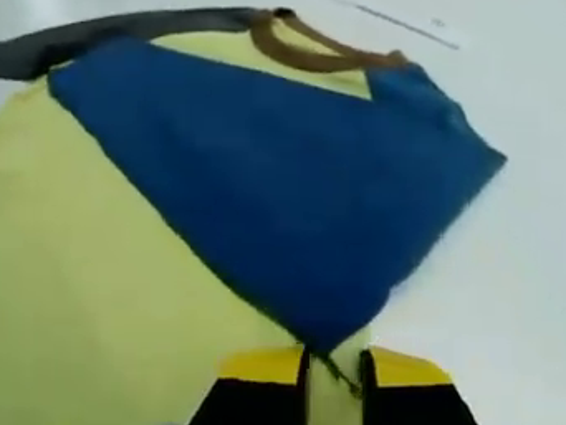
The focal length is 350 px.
Out of the spot at (149,109) and the brown collar @ (318,50), the one further from the camera is the brown collar @ (318,50).
The vector from the spot at (424,149) to the brown collar @ (318,50) has a length of 0.120 meters.
When the spot at (105,204) and the spot at (356,366) are compared by distance to the camera, the closer is the spot at (356,366).
From the viewpoint of this photo, the spot at (542,371) is 0.108 meters away.
The photo places the spot at (98,192) at a depth of 0.173 meters.
As the crow flies, the spot at (542,371) to the spot at (356,366) is 0.082 meters.
The actual distance between the spot at (47,217) and the spot at (105,204) is close to 0.039 meters.
